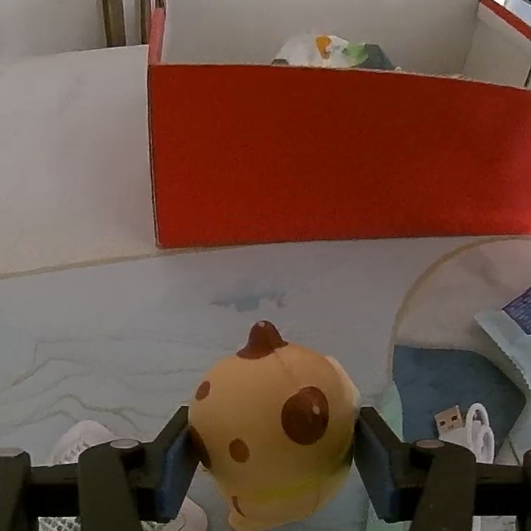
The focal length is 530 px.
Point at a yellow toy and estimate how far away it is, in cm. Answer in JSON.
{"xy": [272, 416], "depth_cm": 11.4}
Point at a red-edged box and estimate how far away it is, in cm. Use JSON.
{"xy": [486, 134], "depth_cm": 25.1}
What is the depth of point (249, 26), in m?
0.383
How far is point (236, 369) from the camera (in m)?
0.122
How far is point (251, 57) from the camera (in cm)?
40.4
